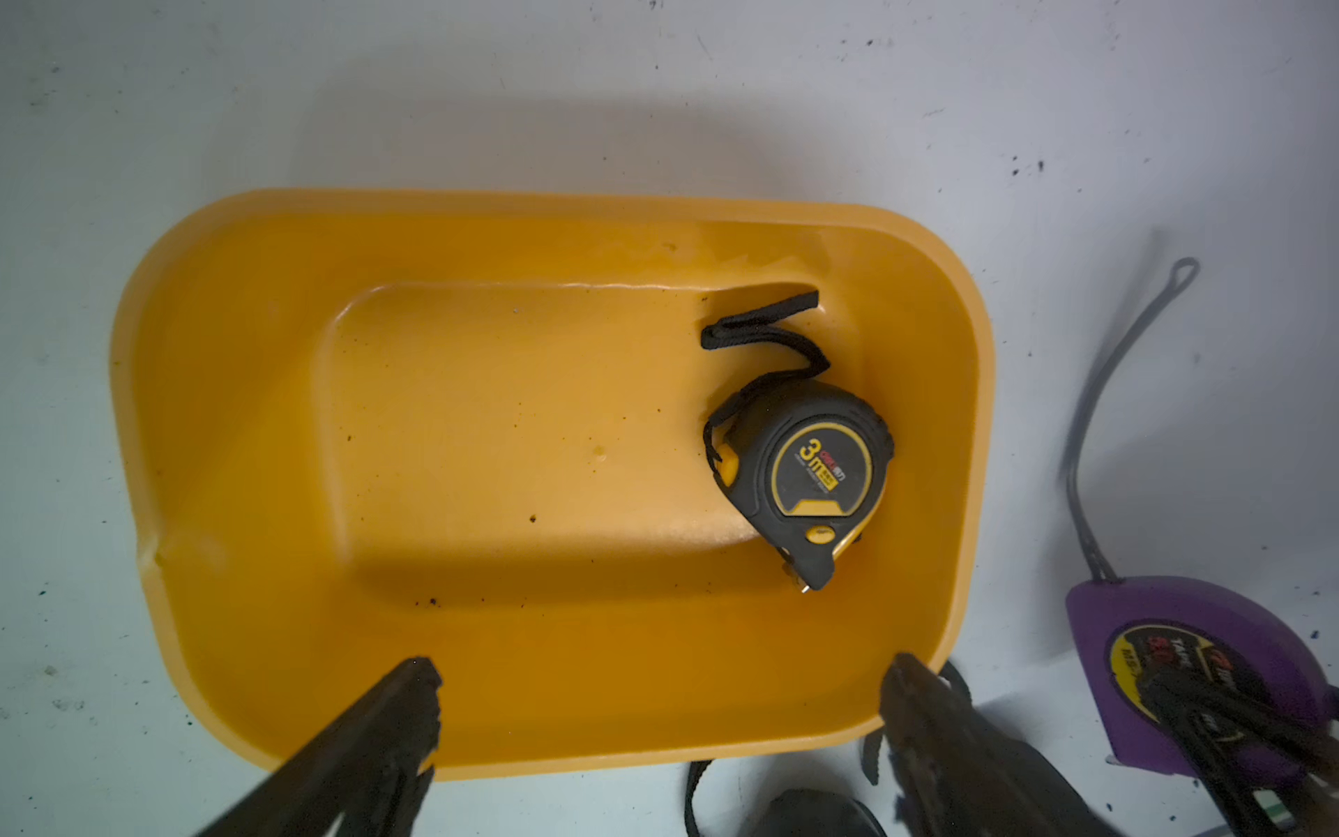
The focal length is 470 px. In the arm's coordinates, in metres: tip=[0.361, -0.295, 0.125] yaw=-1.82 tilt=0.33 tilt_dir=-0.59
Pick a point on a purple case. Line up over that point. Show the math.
Purple case: at (1174, 620)
Going straight down, the gripper lands at: (632, 493)
Error right in the image ≈ 0.219 m
Error up in the image ≈ -0.045 m
Image right, in the arm's axes = (cos(yaw), sin(yaw)) = (cos(-1.82), sin(-1.82)) = (-0.247, -0.969)
Image up, in the arm's axes = (-sin(yaw), cos(yaw)) = (0.969, -0.247)
Move = error right × image right + error up × image up = 0.219 × (-0.247, -0.969) + (-0.045) × (0.969, -0.247) = (-0.098, -0.201) m
Goal = tip + move = (0.361, -0.295) + (-0.098, -0.201) = (0.263, -0.496) m
Distance to move = √((-0.098)² + (-0.201)²) = 0.224 m
Lined up to begin with (within 0.02 m)? 0.224 ≥ 0.02, so no
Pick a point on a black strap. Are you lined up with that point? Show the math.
Black strap: at (741, 329)
Going straight down, the gripper lands at: (632, 493)
Error right in the image ≈ 0.044 m
Error up in the image ≈ 0.066 m
Image right, in the arm's axes = (cos(yaw), sin(yaw)) = (cos(-1.82), sin(-1.82)) = (-0.247, -0.969)
Image up, in the arm's axes = (-sin(yaw), cos(yaw)) = (0.969, -0.247)
Move = error right × image right + error up × image up = 0.044 × (-0.247, -0.969) + 0.066 × (0.969, -0.247) = (0.053, -0.059) m
Goal = tip + move = (0.361, -0.295) + (0.053, -0.059) = (0.414, -0.354) m
Distance to move = √(0.053² + (-0.059)²) = 0.079 m
Lined up (within 0.02 m)? 0.079 ≥ 0.02, so no
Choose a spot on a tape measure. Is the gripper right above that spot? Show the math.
Tape measure: at (802, 455)
Going straight down, the gripper lands at: (632, 493)
Error right in the image ≈ 0.060 m
Error up in the image ≈ 0.023 m
Image right, in the arm's axes = (cos(yaw), sin(yaw)) = (cos(-1.82), sin(-1.82)) = (-0.247, -0.969)
Image up, in the arm's axes = (-sin(yaw), cos(yaw)) = (0.969, -0.247)
Move = error right × image right + error up × image up = 0.060 × (-0.247, -0.969) + 0.023 × (0.969, -0.247) = (0.007, -0.064) m
Goal = tip + move = (0.361, -0.295) + (0.007, -0.064) = (0.368, -0.359) m
Distance to move = √(0.007² + (-0.064)²) = 0.064 m
Lined up (within 0.02 m)? 0.064 ≥ 0.02, so no
